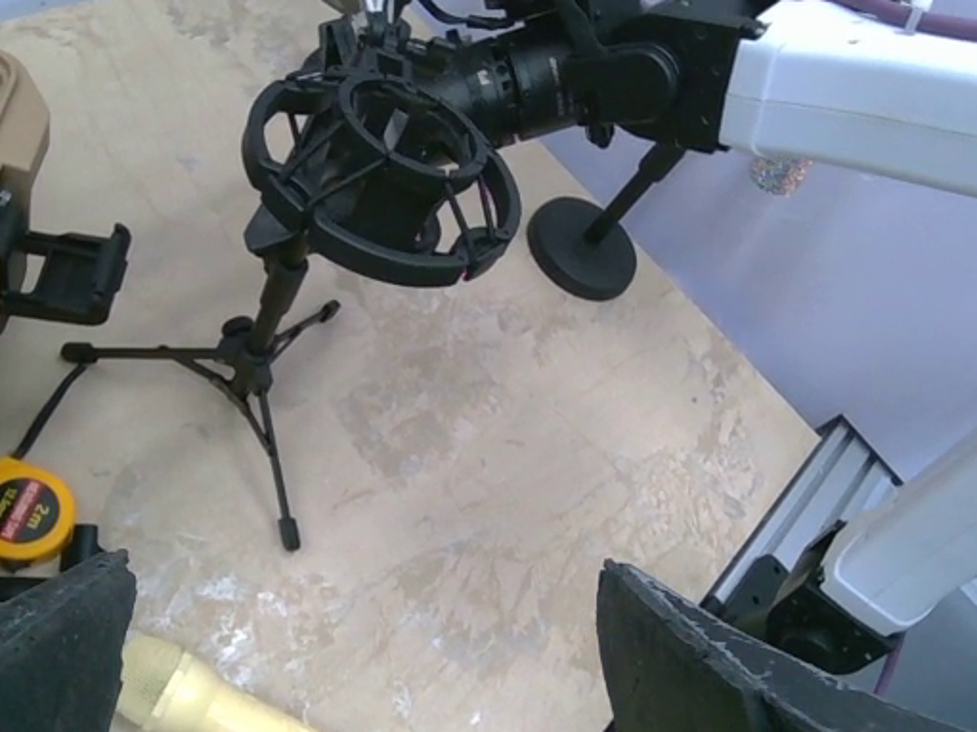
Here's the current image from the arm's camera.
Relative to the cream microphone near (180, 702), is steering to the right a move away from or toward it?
away from
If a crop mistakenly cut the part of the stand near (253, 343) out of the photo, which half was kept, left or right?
right
